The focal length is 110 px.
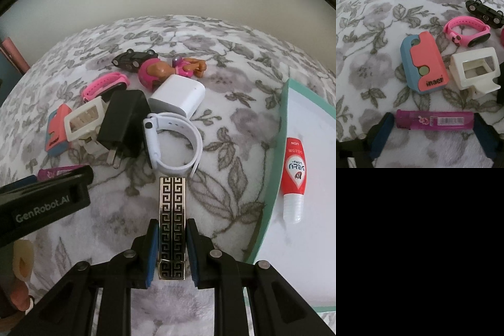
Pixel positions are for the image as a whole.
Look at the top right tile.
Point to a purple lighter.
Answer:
(435, 121)

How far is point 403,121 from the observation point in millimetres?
108

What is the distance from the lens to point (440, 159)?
0.102 metres

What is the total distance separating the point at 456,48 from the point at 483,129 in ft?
0.341

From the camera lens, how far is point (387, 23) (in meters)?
0.161

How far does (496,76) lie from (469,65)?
0.035 metres

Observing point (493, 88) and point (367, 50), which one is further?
point (367, 50)

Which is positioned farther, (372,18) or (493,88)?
(372,18)

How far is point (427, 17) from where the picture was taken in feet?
0.511

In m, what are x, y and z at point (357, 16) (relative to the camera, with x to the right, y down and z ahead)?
(-0.142, -0.148, 0.183)

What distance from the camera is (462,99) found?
11.8 cm

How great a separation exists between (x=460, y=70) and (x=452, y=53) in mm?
43

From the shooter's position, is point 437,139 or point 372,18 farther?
point 372,18

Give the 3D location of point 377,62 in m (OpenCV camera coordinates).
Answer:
(-0.059, -0.029, 0.142)

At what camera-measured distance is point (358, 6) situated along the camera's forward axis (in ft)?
0.652

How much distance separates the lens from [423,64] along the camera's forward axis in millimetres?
112

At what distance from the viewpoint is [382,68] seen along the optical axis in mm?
138

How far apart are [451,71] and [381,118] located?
0.099 meters

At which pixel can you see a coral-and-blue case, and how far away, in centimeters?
(425, 66), 11.3 centimeters
